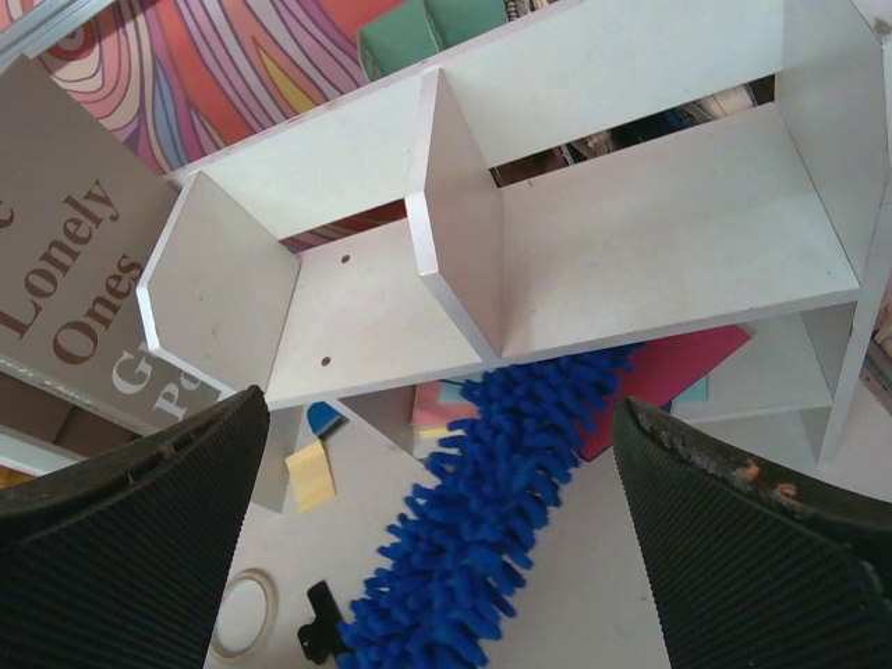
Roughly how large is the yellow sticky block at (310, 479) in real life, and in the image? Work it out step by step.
Real size ≈ 7.2 cm
Endpoints: (303, 450), (318, 505)
Size in the image = √((318 − 303)² + (505 − 450)²) = 57 px
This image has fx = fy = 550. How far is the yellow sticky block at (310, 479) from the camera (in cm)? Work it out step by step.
Depth = focal length × real size / size in the image = 550 × 7.2 / 57 = 69.5 cm
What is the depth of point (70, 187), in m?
0.335
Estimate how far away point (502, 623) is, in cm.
49.1
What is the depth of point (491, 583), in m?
0.290
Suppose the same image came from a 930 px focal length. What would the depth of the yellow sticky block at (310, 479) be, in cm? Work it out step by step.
Depth = focal length × real size / size in the image = 930 × 7.2 / 57 = 117.5 cm
